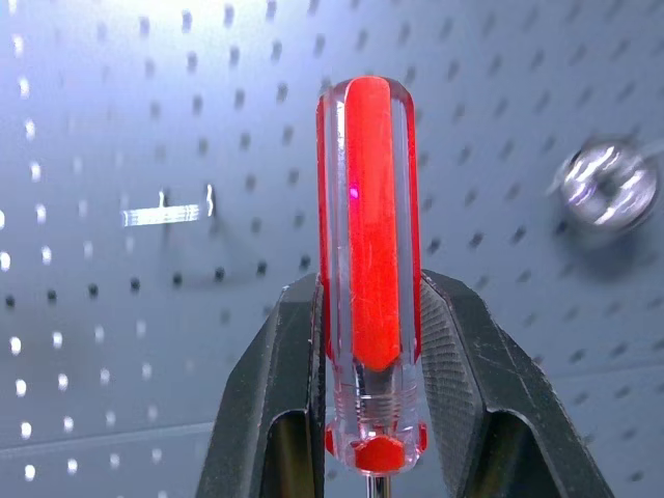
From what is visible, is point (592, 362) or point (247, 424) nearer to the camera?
point (247, 424)

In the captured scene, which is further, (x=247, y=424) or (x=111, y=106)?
(x=111, y=106)

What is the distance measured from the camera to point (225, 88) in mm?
236

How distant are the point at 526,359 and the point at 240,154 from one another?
203 mm

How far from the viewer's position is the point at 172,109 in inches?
9.24

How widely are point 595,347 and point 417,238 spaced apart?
210mm

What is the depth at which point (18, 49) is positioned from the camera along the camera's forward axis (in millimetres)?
232

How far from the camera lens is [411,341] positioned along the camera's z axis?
9.0 cm

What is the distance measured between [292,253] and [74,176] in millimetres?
133

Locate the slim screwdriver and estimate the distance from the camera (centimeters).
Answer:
(365, 259), 8.6 centimeters

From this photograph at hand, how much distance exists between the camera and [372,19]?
24.0cm

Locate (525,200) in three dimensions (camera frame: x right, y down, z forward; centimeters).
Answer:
(11.3, -3.1, 23.5)

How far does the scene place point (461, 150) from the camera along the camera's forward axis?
23.8 cm

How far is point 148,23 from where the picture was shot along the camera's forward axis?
0.769ft

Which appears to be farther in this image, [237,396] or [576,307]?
[576,307]

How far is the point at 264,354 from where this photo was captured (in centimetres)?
7.1

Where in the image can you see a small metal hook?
[165, 213]

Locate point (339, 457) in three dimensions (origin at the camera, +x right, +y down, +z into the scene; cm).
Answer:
(0.2, 4.6, 9.3)

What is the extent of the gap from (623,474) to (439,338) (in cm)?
25.0
